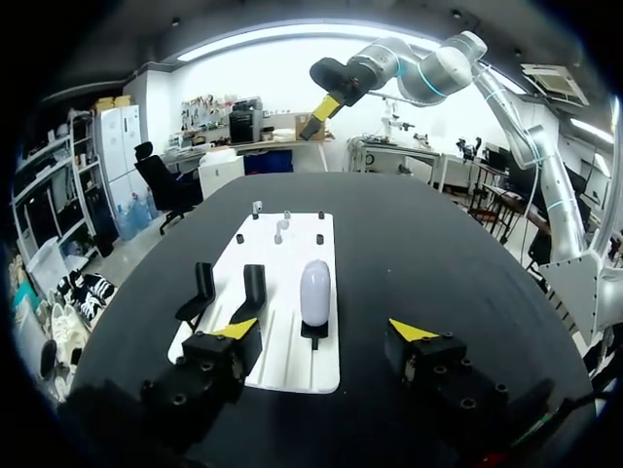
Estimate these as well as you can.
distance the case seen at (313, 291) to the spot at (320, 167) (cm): 295.4
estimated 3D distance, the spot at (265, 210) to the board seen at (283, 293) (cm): 25.2
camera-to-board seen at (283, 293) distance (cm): 21.0
